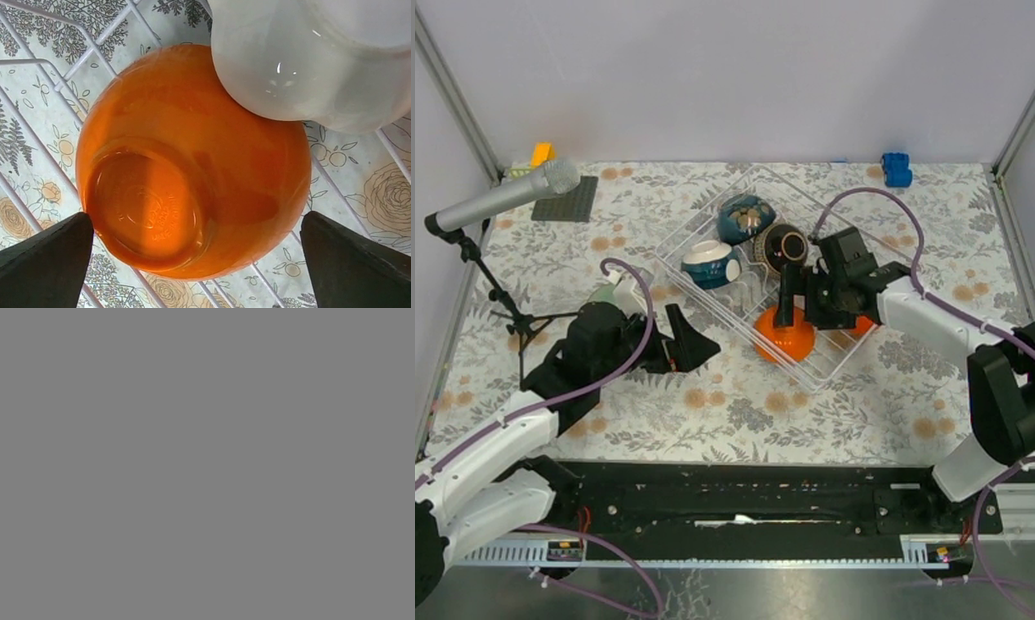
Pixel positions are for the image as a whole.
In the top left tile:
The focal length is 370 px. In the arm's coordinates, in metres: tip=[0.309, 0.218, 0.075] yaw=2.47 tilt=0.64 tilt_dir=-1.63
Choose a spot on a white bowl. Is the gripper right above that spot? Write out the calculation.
White bowl: at (337, 43)
Spot straight below the gripper: (196, 219)
Offset right in the image ≈ 0.046 m
Offset up in the image ≈ 0.067 m
Image right, in the arm's axes = (cos(yaw), sin(yaw)) = (cos(2.47), sin(2.47)) = (-0.783, 0.622)
Image up, in the arm's axes = (-sin(yaw), cos(yaw)) = (-0.622, -0.783)
Move = offset right · image right + offset up · image up = 0.046 · (-0.783, 0.622) + 0.067 · (-0.622, -0.783) = (-0.078, -0.024) m
Target = tip + move = (0.309, 0.218) + (-0.078, -0.024) = (0.231, 0.194) m
Length of the move = √((-0.078)² + (-0.024)²) = 0.082 m
Lined up (within 0.02 m)? 0.082 ≥ 0.02, so no
